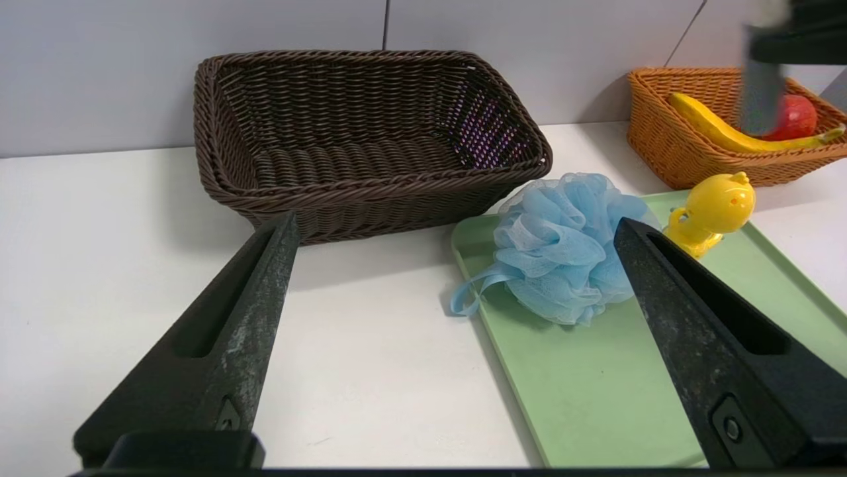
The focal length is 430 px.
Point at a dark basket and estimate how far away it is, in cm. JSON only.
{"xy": [380, 141], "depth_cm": 49.9}
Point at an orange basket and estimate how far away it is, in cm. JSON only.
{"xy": [677, 151], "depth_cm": 51.0}
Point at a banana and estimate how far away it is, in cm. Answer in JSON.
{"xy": [704, 120], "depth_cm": 57.6}
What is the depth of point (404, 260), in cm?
40.8
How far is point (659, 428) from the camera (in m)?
0.334
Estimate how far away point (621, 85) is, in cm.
58.8
